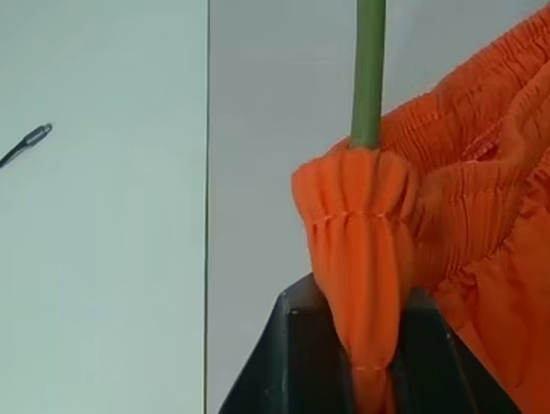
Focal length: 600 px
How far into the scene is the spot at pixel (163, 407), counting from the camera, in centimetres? 33.0 cm
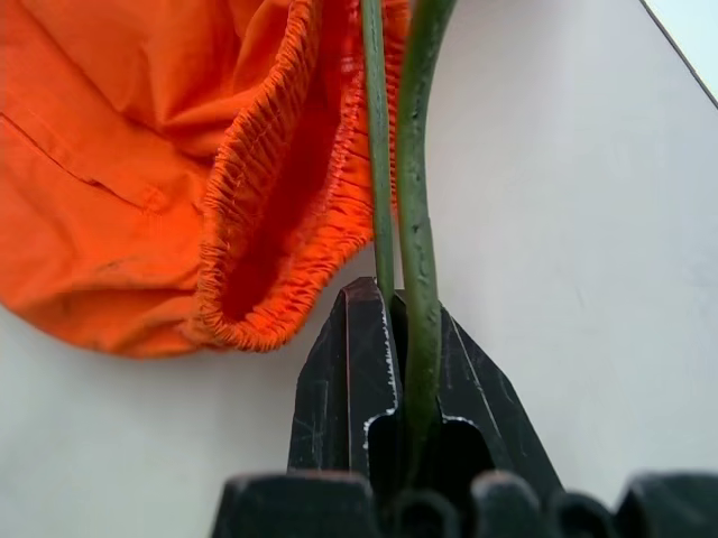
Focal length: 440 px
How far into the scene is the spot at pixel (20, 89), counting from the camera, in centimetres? 16.2 cm
